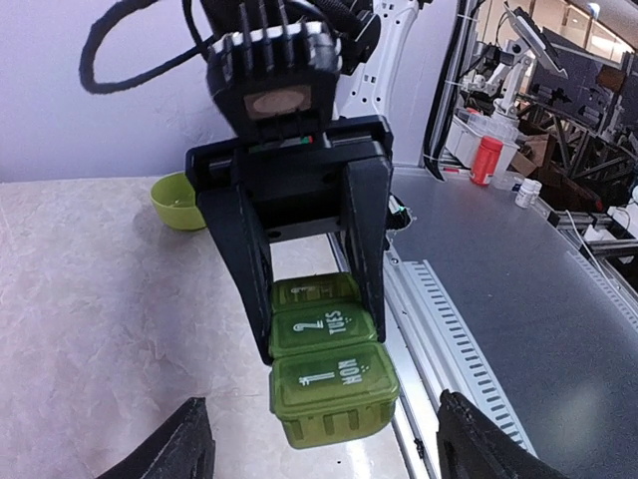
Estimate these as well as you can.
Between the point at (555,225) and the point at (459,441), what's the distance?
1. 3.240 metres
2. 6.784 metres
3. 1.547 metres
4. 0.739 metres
4.
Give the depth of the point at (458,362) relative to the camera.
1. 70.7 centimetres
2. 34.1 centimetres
2.
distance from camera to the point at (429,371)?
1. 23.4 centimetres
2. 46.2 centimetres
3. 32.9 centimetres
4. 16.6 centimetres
3.
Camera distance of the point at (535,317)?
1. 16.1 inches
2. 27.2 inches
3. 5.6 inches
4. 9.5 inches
1.
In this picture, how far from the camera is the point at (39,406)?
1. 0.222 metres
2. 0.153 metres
1.
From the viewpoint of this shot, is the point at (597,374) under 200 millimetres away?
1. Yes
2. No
2.
